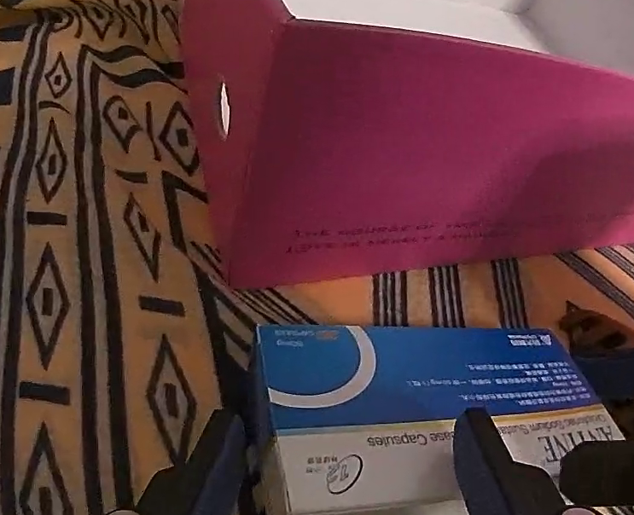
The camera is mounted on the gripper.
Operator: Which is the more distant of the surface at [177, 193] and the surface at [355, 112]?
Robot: That would be the surface at [177, 193].
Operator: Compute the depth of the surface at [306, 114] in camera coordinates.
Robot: Close to 4.9 in.
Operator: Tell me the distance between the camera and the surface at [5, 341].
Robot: Roughly 5.9 in from the viewpoint.
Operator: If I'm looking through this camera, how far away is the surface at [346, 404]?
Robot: I'd estimate 5.0 in.
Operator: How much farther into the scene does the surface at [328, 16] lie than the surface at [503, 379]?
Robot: About 6.4 in further away.
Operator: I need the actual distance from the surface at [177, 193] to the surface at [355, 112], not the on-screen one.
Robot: My estimate is 4.0 in.
